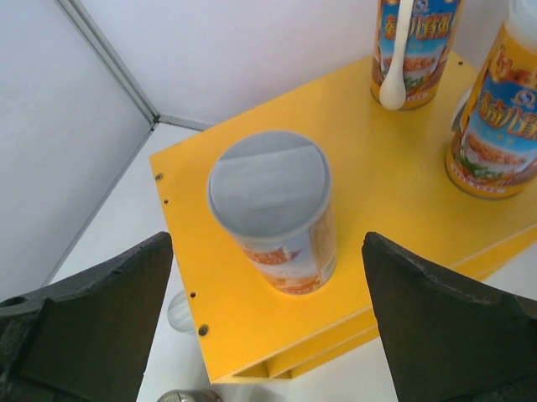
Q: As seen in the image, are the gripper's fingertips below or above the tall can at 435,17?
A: below
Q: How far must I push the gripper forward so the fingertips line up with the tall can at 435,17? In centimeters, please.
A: ~17.3 centimeters
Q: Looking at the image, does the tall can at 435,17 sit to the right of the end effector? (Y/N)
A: Y
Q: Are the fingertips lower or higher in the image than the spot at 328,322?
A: higher
